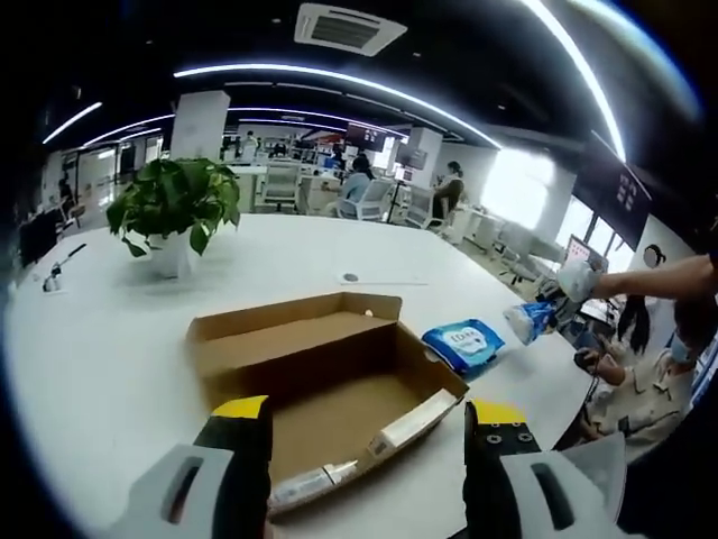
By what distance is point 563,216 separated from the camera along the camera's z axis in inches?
124.22

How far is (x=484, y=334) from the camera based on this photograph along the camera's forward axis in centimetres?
47.7

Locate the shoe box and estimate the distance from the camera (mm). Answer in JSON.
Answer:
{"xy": [324, 382], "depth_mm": 327}

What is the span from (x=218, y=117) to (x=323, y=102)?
2551 millimetres

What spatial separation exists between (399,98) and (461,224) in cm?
284.8

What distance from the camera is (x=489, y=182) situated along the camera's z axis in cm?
441.4

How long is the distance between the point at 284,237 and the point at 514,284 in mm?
2887

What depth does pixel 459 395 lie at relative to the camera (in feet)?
0.929

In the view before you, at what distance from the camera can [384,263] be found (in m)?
0.766

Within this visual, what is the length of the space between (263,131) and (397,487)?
705.9 cm

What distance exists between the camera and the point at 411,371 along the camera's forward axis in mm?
355

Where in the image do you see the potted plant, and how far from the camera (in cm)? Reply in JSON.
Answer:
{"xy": [174, 213], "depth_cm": 33.4}

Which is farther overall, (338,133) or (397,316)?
(338,133)

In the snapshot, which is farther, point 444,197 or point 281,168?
point 444,197

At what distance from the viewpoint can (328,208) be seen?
9.413 feet

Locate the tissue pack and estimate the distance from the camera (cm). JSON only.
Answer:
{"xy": [524, 320], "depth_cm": 40.5}

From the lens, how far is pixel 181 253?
0.419 meters

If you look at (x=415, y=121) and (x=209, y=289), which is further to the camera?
(x=415, y=121)

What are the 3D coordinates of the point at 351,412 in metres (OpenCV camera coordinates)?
(-0.026, 0.169, 0.303)

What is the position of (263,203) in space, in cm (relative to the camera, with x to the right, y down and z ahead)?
(-142.3, -117.8, 276.3)
